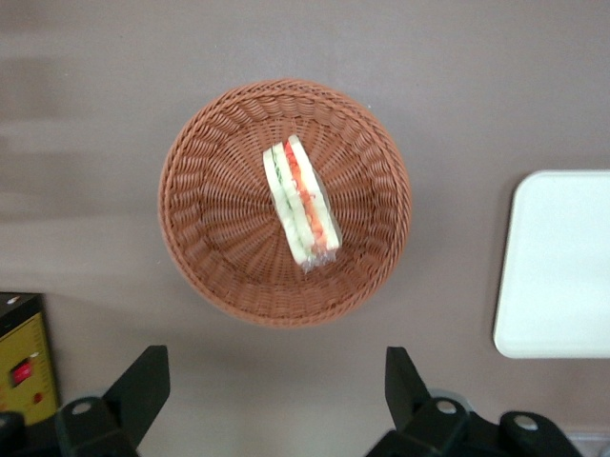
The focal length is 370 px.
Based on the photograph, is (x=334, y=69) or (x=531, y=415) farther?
(x=334, y=69)

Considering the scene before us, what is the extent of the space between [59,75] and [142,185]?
15.7 cm

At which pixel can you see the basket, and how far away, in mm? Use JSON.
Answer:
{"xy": [214, 258], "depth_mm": 484}

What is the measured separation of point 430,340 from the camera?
1.748 ft

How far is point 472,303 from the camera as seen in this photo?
20.33 inches

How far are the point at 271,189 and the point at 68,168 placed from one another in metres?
0.278

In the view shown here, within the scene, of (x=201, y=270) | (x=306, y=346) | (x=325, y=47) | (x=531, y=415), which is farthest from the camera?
(x=306, y=346)

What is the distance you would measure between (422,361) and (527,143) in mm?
330

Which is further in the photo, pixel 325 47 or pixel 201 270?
pixel 201 270

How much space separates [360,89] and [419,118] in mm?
80

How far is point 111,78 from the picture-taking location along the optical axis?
1.449 feet

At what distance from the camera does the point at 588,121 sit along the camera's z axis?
450 mm

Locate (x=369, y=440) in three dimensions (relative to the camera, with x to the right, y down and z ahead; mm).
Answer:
(98, 328, 582)

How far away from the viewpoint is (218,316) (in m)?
0.526

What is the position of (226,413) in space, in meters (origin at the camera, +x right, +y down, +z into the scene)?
(-0.126, 0.280, 0.571)

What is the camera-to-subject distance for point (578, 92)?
1.447ft

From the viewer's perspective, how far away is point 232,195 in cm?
46.4

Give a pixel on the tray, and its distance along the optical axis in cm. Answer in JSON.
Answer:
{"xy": [558, 267], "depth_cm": 49.9}

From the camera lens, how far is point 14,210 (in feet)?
1.597
